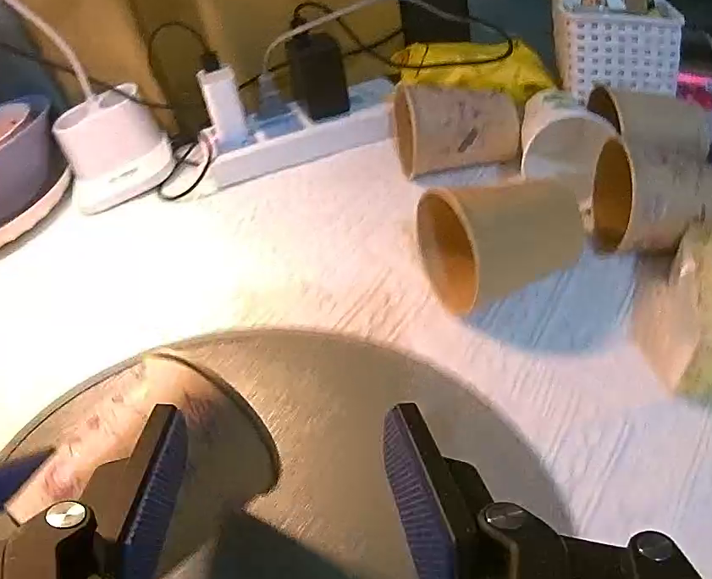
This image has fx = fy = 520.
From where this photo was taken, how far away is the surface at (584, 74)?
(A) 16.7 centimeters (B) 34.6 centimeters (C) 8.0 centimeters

B

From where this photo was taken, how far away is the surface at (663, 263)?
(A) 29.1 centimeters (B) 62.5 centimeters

A

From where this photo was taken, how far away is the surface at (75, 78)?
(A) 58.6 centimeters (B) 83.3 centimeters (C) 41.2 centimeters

C

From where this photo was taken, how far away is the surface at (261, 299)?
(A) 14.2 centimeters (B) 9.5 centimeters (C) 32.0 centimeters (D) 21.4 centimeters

C

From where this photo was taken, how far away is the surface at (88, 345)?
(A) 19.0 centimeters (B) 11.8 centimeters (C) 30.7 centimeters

C

